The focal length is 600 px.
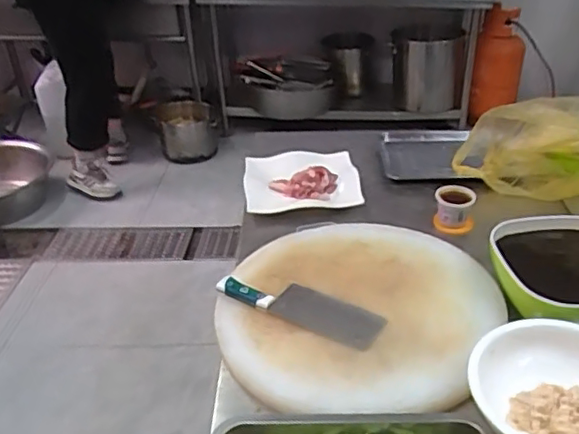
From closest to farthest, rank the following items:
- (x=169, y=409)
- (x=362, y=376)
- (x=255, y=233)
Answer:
(x=362, y=376), (x=255, y=233), (x=169, y=409)

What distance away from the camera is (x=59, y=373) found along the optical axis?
2.10 m

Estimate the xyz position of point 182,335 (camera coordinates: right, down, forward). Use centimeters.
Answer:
(-38.1, 43.2, 220.1)

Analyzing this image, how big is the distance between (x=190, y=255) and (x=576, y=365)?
203.7 cm

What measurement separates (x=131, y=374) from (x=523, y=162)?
1.48 meters

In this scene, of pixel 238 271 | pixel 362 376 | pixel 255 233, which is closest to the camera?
pixel 362 376

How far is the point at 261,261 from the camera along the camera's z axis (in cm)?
110.4

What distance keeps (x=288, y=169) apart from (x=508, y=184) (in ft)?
1.61

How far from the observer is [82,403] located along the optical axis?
2.01 metres

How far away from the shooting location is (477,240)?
1.12 meters

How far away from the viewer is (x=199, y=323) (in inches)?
88.29

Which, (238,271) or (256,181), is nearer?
(238,271)

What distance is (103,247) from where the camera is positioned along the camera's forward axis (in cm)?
272.2

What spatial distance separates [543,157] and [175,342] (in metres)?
1.43

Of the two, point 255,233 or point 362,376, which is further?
point 255,233

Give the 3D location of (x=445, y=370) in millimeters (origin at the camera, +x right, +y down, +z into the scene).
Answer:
(223, 220, 826)

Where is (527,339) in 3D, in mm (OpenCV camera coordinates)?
(335, 173, 803)

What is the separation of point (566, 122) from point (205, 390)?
4.649ft

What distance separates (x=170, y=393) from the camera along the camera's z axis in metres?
2.03

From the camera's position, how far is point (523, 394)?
778 mm

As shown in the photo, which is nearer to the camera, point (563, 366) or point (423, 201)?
point (563, 366)

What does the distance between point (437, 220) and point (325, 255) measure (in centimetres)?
25.8

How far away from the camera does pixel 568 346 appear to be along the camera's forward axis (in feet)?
2.58
